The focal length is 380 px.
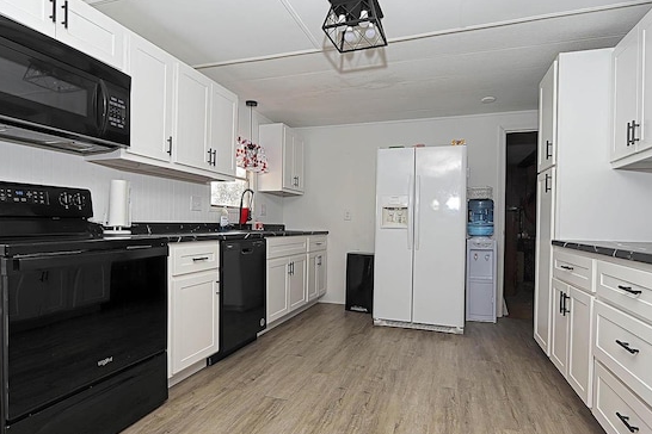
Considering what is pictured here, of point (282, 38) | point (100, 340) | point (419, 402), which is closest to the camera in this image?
point (100, 340)

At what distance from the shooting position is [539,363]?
2.76m

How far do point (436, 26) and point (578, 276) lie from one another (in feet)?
5.79

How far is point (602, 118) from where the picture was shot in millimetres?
2427

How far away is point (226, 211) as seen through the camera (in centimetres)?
392

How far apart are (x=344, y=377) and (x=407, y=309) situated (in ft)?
4.59

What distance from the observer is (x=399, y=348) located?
3101 mm

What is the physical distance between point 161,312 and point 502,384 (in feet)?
6.97

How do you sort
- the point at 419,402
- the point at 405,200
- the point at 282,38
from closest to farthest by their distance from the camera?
the point at 419,402 < the point at 282,38 < the point at 405,200

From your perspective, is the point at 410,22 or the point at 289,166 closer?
the point at 410,22

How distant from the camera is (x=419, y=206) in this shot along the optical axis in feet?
12.1

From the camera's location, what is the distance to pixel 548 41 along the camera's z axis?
8.65ft

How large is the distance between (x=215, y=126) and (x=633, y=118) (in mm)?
2818

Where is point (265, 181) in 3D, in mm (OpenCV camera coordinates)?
(-690, -401, 4444)

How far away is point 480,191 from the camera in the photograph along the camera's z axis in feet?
13.8

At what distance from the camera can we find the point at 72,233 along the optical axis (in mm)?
2101

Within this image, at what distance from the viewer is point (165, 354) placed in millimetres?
2114

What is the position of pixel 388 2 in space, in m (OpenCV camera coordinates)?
(0.37, -1.24, 2.25)

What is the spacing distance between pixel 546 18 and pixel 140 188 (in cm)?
295

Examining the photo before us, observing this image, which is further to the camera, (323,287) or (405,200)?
(323,287)

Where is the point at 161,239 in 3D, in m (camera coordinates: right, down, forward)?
(-0.89, 0.12, 2.11)

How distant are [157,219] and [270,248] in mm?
940
